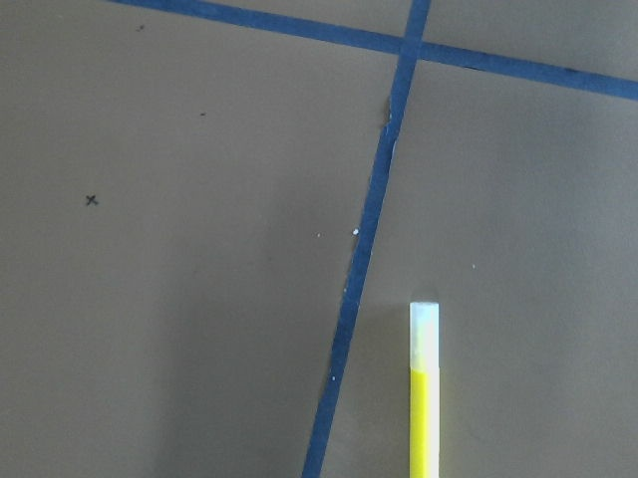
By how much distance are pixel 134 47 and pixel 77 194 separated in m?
0.10

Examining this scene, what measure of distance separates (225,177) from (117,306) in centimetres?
10.3

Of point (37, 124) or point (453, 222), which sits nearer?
point (453, 222)

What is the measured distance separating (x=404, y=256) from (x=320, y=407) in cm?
10.1

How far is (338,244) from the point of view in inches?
10.53

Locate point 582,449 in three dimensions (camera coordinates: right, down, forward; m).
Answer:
(0.147, 0.119, 0.257)

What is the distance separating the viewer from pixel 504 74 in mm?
259

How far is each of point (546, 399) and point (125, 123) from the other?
11.54 inches

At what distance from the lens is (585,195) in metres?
0.26

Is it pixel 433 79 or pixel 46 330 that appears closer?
pixel 433 79

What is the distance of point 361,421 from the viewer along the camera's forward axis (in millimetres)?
267

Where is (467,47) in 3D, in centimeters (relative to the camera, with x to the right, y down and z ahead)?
(8.3, -10.8, 26.0)

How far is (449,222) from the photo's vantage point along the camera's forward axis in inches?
10.31

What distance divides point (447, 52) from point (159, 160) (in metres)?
0.18

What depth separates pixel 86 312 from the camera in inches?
11.09

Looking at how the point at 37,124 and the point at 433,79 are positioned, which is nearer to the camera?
the point at 433,79

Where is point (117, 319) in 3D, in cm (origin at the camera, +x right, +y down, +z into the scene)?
(-12.3, 5.0, 28.0)

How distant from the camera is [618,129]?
25.3cm

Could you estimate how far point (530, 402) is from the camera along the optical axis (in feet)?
0.85

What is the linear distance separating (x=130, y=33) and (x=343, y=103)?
0.14 meters

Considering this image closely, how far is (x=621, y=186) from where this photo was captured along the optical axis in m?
0.25
